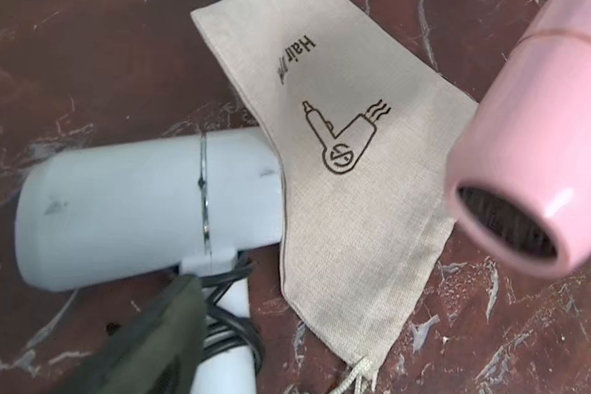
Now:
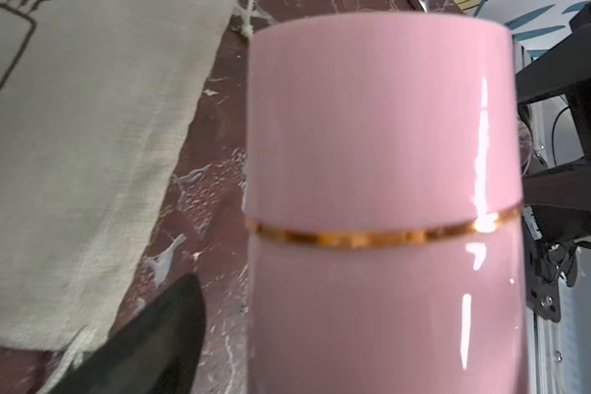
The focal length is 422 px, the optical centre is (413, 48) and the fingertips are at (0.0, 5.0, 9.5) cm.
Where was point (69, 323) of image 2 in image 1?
[358, 347]
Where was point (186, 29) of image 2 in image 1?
[460, 143]
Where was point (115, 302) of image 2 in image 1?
[386, 347]
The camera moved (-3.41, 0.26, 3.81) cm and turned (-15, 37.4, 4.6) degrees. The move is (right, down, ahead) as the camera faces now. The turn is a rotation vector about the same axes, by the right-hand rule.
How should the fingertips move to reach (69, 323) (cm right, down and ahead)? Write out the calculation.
Match in image 1: (358, 347)
Lens distortion: small, but non-square pixels can throw off triangulation
Estimated depth ≈ 18.1 cm
Right of the camera ≈ -14.8 cm
Down from the camera ≈ 11.1 cm
Offset = (right, down, depth) - fingertips = (-14.8, 11.1, 18.1) - (0.0, 5.0, 9.5) = (-14.8, 6.1, 8.6) cm
Would the fingertips close on that exact spot? no
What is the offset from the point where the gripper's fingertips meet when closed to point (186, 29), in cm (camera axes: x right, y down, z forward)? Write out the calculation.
Match in image 1: (460, 143)
Lens distortion: small, but non-square pixels can throw off triangulation
Estimated depth ≈ 27.4 cm
Right of the camera = (x - centre x) * depth / focal length = (186 - 413) * 27.4 / 422 = -14.7 cm
Down from the camera = (y - centre y) * depth / focal length = (29 - 48) * 27.4 / 422 = -1.2 cm
Offset = (right, down, depth) - fingertips = (-14.7, -1.2, 27.4) - (0.0, 5.0, 9.5) = (-14.7, -6.2, 17.9) cm
Would the fingertips close on that exact spot? no
